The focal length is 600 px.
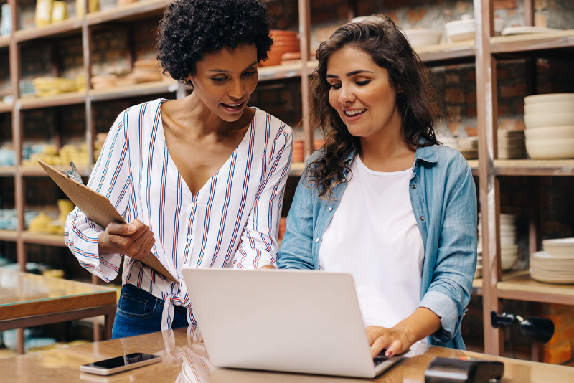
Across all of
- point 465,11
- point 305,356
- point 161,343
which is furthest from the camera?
point 465,11

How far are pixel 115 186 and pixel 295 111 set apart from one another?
199 centimetres

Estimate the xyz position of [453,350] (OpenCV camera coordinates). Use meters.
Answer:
(0.32, 0.30, 1.15)

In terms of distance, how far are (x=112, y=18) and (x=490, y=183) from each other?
2.52 meters

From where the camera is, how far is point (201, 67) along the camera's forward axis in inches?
59.6

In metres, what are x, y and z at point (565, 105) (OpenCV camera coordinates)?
(1.02, -0.32, 2.21)

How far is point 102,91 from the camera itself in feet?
12.2

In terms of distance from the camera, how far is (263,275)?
0.96 meters

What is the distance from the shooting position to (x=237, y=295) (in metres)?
1.01

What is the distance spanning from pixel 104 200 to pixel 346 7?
7.46 ft

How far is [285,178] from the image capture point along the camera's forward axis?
1663 mm

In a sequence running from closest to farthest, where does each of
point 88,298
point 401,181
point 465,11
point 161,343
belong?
point 161,343, point 401,181, point 88,298, point 465,11

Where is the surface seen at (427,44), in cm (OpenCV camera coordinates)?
(58, -61, 249)

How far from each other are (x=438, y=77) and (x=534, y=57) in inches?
20.1

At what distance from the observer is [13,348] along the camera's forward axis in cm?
397

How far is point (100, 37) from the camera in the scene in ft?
14.6

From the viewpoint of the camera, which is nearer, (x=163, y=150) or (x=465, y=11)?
(x=163, y=150)

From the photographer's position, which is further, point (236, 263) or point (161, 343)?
point (236, 263)

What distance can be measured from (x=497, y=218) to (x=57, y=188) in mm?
3566

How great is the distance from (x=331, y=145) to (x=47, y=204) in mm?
3715

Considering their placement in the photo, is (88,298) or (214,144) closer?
(214,144)

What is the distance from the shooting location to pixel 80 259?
152cm

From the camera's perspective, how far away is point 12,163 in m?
4.48
